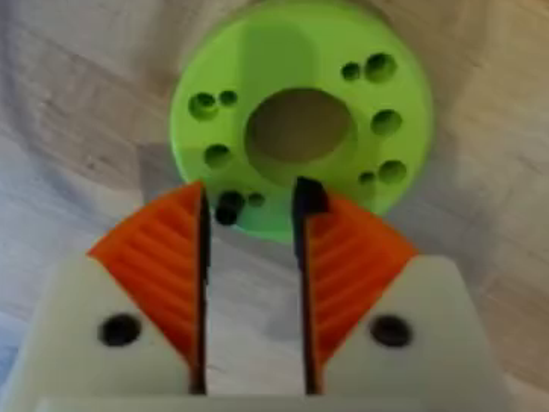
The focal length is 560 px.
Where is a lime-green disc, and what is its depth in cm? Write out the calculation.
Pixel: (305, 41)
Opposite edges: (173, 152), (424, 76)
Size in the image = √((424 - 173)² + (152 - 76)²) = 262 px
True size ≈ 9.3 cm
Depth = focal length × true size / size in the image = 560 × 9.3 / 262 = 19.9 cm
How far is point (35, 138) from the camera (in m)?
0.216
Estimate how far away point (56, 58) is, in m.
0.200
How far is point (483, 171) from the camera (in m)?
0.220
